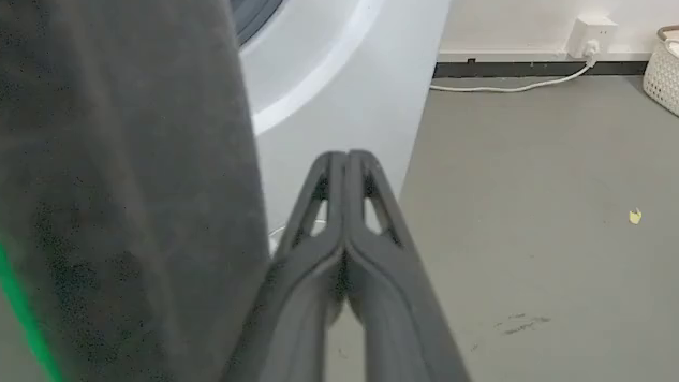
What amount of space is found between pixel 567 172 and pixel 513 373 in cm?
46.3

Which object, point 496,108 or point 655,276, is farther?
point 496,108

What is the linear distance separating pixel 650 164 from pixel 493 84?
0.37 m

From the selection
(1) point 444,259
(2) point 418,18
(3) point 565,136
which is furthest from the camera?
(3) point 565,136

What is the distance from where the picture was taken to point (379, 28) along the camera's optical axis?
451mm

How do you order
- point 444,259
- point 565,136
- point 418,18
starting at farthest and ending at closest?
point 565,136 → point 444,259 → point 418,18

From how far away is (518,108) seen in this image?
111.8 cm

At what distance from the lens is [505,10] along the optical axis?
1.09 m

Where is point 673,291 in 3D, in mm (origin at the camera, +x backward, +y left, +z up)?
(-786, -506, -154)

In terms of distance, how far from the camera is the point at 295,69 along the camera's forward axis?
1.573 ft

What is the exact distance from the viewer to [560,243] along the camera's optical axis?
2.741ft

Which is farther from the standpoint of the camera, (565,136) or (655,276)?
(565,136)

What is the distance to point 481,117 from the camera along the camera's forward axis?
1.08 metres

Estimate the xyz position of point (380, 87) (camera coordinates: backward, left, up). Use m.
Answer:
(-0.497, -0.039, 0.099)

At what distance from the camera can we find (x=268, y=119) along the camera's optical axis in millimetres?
498

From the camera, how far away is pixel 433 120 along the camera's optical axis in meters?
1.04

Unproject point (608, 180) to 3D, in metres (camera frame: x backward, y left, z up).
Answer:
(-0.969, -0.508, 0.018)

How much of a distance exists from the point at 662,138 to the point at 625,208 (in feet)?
1.00

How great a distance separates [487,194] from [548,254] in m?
0.14

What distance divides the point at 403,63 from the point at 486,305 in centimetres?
39.6

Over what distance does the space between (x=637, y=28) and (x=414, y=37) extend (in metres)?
1.03

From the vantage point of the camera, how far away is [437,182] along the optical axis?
0.91 m

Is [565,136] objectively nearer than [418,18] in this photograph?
No
